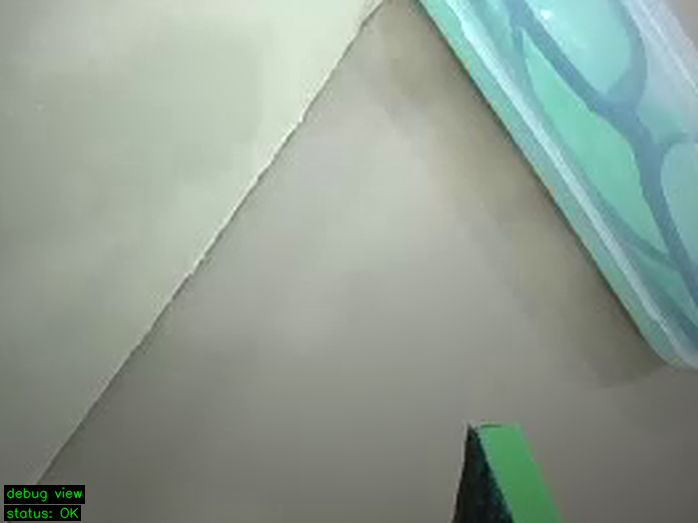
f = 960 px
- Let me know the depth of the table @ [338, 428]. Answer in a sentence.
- The image puts the table @ [338, 428] at a depth of 10.2 inches.
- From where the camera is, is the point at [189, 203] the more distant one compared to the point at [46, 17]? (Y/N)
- Y.
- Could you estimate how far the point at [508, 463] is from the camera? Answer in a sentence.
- In camera coordinates, the point at [508, 463] has a depth of 5.0 inches.
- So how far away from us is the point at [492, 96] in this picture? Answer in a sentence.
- From where the picture was taken, the point at [492, 96] is about 10.6 inches away.
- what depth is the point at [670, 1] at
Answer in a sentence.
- The camera sees the point at [670, 1] at a depth of 12.0 inches.
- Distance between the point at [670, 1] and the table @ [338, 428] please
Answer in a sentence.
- distance from the point at [670, 1] to the table @ [338, 428] is roughly 7.0 inches
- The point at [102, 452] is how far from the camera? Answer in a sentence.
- Relative to the camera, the point at [102, 452] sits at a depth of 9.4 inches.
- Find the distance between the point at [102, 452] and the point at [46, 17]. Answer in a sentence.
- The segment joining the point at [102, 452] and the point at [46, 17] has a length of 4.7 inches.
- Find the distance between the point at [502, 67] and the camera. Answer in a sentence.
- The camera sees the point at [502, 67] at a depth of 10.2 inches.
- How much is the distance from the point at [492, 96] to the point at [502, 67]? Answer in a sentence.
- The point at [492, 96] and the point at [502, 67] sit about 0.4 inches from each other.
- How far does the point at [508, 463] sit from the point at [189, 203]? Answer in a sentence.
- Measured in 3D, the distance from the point at [189, 203] to the point at [508, 463] is 5.0 inches.
